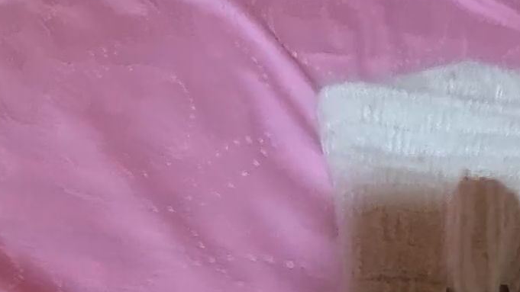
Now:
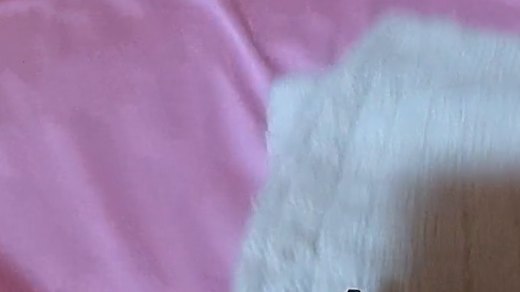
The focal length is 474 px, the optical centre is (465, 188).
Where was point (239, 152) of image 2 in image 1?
[291, 153]
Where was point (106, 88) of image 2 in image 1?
[122, 86]
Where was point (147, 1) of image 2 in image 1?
[149, 1]
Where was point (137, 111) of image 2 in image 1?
[165, 110]
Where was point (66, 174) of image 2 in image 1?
[92, 172]
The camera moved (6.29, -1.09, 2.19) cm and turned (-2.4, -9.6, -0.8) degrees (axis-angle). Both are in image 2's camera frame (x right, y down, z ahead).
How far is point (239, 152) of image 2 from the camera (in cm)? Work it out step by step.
Match in image 1: (291, 153)
Lens distortion: too large to triangulate
Depth ≈ 21.3 cm
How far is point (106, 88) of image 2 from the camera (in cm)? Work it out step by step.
Match in image 1: (122, 86)
Lens distortion: too large to triangulate
Depth ≈ 23.3 cm
